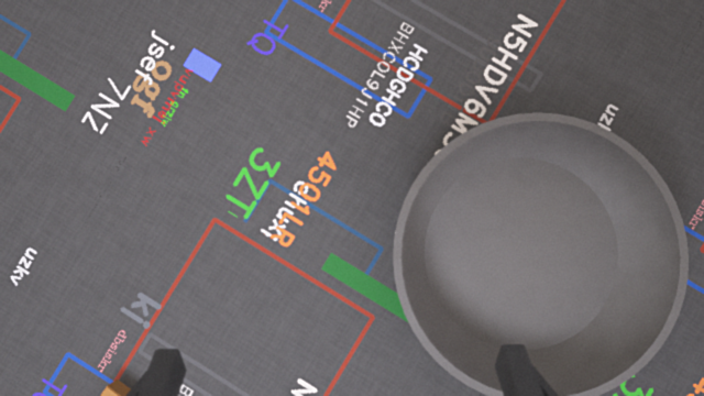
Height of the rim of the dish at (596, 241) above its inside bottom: 0.022 m
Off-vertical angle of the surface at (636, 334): 23 deg
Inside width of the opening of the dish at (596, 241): 0.115 m
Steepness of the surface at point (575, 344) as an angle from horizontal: 43 deg
